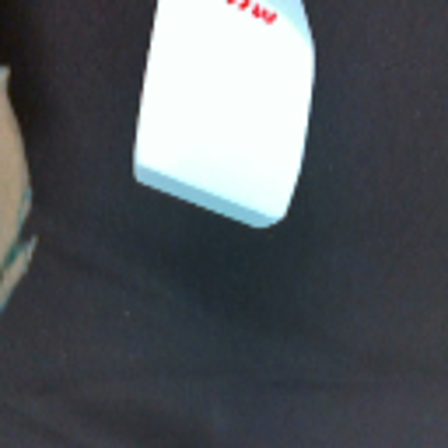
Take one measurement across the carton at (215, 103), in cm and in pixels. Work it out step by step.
True size ≈ 5.1 cm
Opposite edges: (145, 93), (307, 118)
Size in pixels = √((307 - 145)² + (118 - 93)²) = 164 px
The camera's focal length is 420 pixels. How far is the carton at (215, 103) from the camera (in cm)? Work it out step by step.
Distance = focal length · true size / size in pixels = 420 · 5.1 / 164 = 13.1 cm
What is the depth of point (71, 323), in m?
0.249
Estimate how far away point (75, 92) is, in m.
0.192
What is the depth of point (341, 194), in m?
0.218
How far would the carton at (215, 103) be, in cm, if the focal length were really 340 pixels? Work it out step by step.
Distance = focal length · true size / size in pixels = 340 · 5.1 / 164 = 10.6 cm
